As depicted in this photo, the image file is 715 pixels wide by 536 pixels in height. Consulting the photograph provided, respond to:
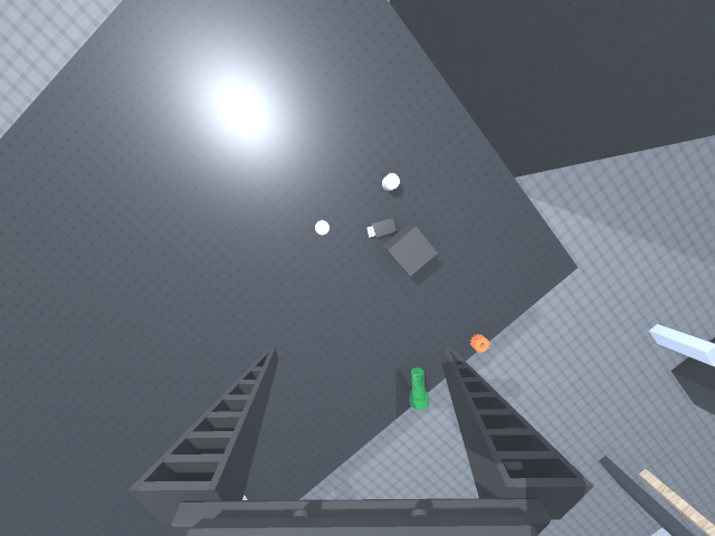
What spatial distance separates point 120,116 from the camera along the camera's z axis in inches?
13.03

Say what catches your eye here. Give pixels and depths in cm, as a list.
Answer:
- bolt (418,390): 41.1 cm
- gear (479,343): 41.3 cm
- cap (390,182): 34.8 cm
- cube (410,249): 34.3 cm
- plug (382,228): 37.3 cm
- coin (322,227): 37.4 cm

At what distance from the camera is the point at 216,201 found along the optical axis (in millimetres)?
359

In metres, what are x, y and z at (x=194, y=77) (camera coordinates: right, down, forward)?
(-0.202, -0.237, 0.328)

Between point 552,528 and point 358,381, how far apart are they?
6.555 ft

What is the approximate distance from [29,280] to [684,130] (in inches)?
41.84

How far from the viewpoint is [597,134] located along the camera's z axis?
59.2 centimetres

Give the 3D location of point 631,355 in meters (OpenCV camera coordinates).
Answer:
(1.349, 0.431, 1.298)

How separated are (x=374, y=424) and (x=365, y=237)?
31.7 centimetres

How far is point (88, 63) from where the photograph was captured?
12.50 inches

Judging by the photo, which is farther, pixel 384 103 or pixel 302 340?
pixel 302 340

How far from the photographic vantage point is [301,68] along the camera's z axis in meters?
0.335

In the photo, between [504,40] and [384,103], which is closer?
[384,103]

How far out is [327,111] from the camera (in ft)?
1.137

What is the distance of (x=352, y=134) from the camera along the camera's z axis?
0.354 m

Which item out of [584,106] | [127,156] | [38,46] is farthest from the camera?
[38,46]

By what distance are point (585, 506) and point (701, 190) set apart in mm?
1717

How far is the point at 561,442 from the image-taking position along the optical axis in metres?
1.373
